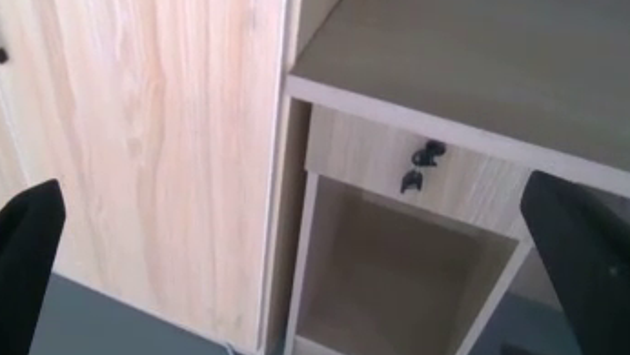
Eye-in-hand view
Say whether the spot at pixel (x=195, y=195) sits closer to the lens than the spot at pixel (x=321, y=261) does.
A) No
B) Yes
B)
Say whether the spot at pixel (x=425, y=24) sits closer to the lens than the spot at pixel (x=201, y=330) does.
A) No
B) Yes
B)
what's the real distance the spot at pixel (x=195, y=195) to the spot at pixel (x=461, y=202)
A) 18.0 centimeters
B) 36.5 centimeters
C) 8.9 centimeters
B)
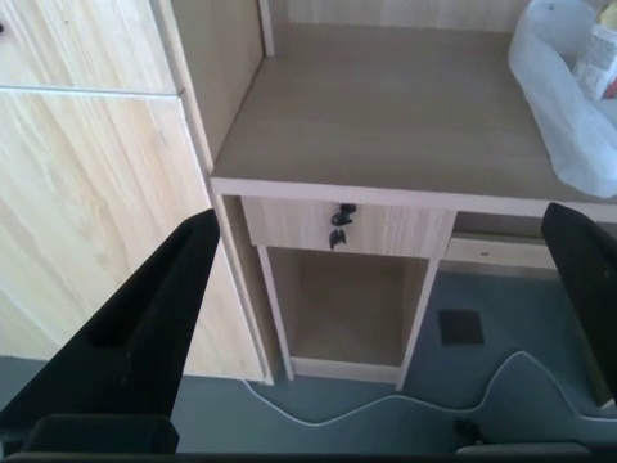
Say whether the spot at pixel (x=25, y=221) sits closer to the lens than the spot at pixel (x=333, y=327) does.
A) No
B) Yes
B)
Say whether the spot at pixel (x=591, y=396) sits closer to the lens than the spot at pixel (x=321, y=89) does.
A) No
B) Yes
A)
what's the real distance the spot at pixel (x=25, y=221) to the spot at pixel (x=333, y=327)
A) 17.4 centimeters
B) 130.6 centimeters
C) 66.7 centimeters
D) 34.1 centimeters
C)
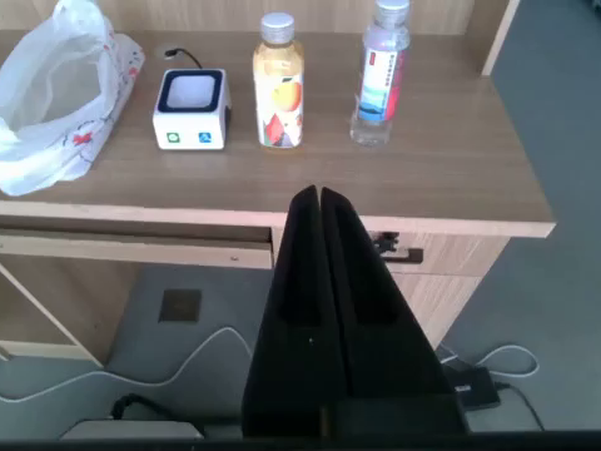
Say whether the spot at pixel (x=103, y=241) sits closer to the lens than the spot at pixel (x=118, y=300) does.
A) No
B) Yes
B)
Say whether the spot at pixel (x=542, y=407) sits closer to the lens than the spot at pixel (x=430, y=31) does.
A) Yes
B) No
B)
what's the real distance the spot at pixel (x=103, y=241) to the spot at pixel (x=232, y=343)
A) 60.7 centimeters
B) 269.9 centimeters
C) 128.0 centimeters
A)
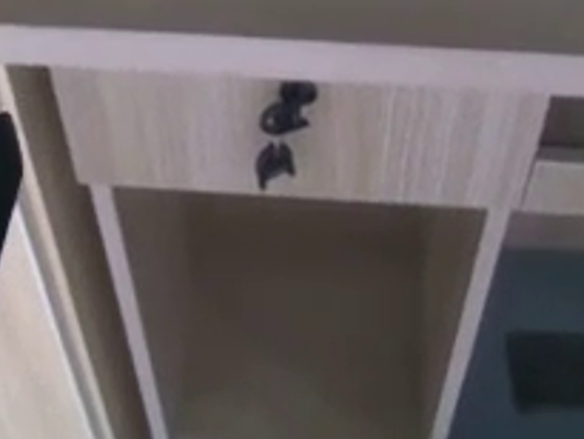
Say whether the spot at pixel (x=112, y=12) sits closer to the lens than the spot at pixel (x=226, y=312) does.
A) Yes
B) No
A)
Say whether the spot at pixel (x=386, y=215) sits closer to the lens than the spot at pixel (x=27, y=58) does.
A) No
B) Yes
A)
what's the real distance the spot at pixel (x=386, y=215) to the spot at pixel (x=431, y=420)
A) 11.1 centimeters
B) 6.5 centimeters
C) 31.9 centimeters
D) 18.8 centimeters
C)
